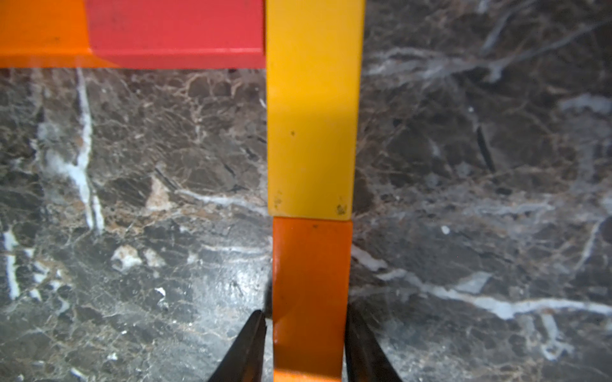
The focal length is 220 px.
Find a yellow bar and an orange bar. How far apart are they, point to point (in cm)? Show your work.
Yellow bar: pixel (313, 115), depth ≈ 6.8 cm
Orange bar: pixel (311, 281), depth ≈ 8.0 cm
Gap in the image plane ≈ 5.3 cm
Depth gap = 8.0 − 6.8 = 1.2 cm
Straight-line distance = √(gap in the image plane² + depth gap²) = √(5.3² + 1.2²) = 5.4 cm
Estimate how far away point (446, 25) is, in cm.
7.2
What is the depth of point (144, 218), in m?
0.099
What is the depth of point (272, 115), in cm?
6.9
